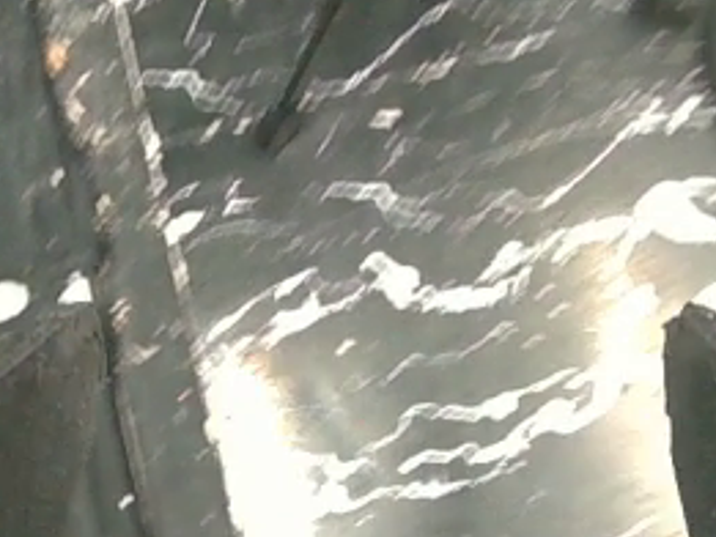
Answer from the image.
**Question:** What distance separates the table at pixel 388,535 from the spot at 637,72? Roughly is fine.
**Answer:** about 7 inches

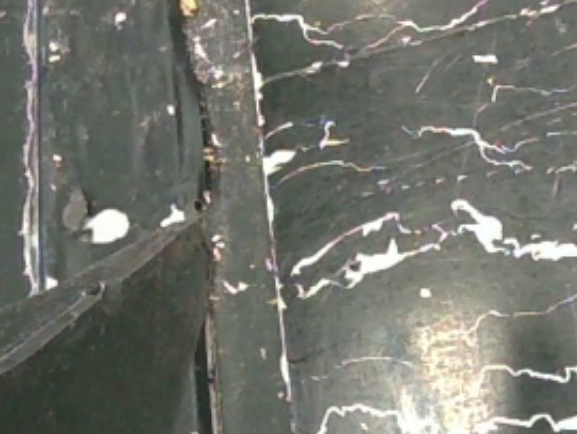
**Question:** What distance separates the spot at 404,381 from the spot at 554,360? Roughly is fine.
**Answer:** about 2 inches

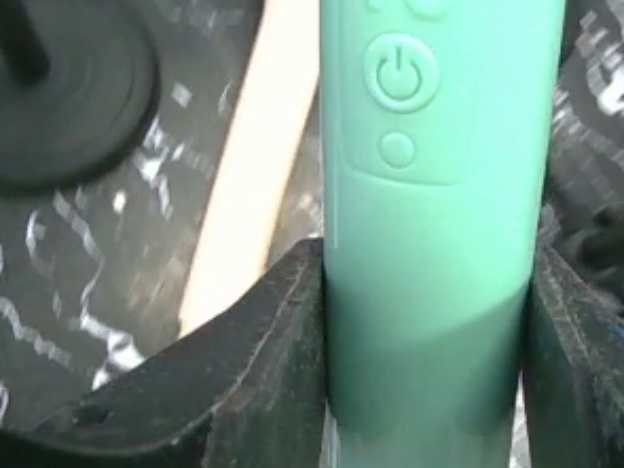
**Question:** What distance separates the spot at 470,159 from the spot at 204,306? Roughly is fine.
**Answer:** about 11 inches

